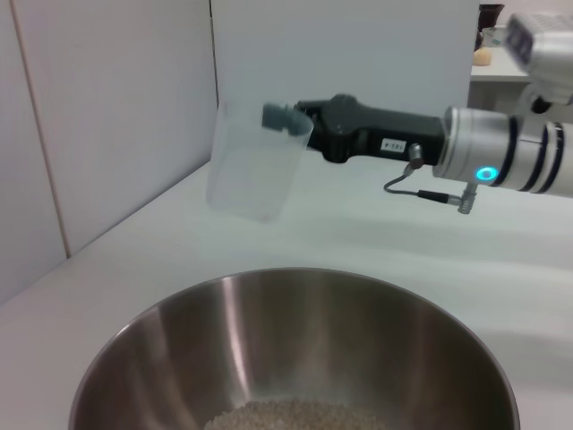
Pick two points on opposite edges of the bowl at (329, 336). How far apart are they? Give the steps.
True size ≈ 21.1 cm
Edges: (103, 349), (486, 349)
Apparent size = 486 − 103 = 383 px
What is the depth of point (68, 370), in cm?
42.7
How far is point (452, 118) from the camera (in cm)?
41.1
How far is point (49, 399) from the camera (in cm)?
40.1
